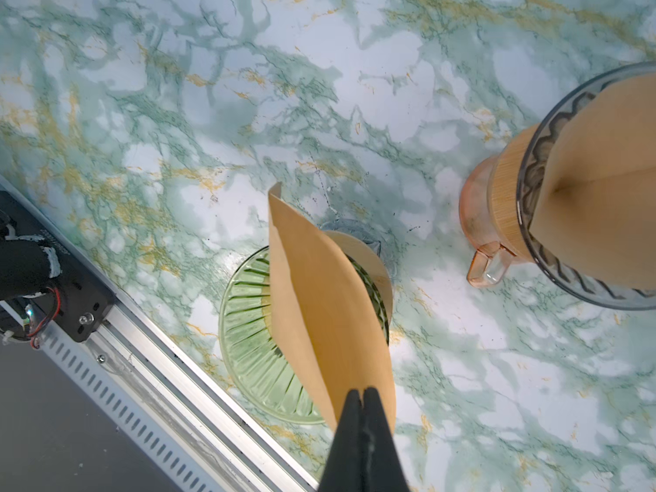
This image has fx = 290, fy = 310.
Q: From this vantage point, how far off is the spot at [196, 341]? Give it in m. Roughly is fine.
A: Close to 0.37m.
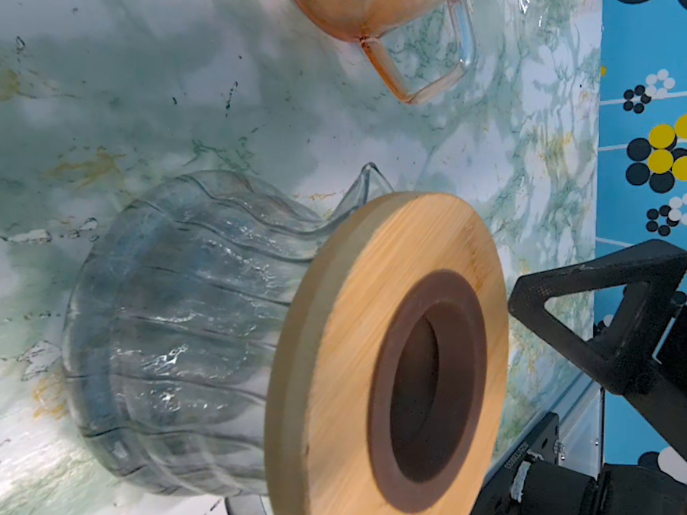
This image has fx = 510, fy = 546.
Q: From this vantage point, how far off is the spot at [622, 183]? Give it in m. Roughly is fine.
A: Close to 0.66m.
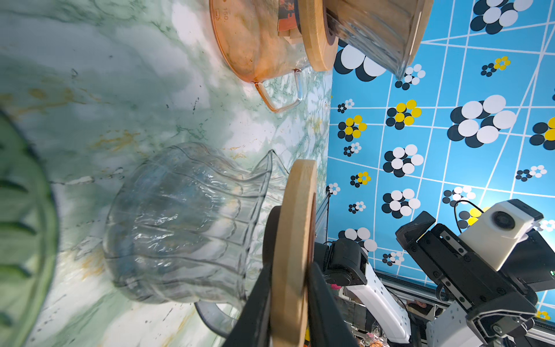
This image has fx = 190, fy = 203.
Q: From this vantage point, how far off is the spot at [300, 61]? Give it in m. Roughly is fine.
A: Close to 0.17m.
